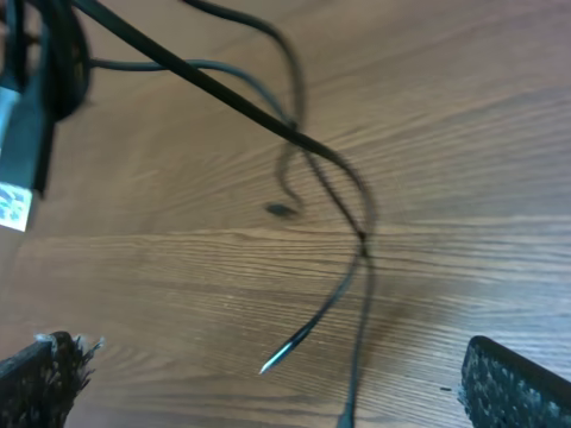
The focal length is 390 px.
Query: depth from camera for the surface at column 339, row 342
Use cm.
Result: Roughly 34.1 centimetres.
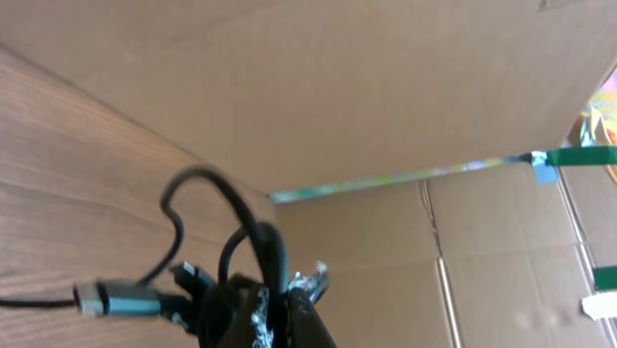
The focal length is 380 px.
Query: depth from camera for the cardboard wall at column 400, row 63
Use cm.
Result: Roughly 55.9 centimetres.
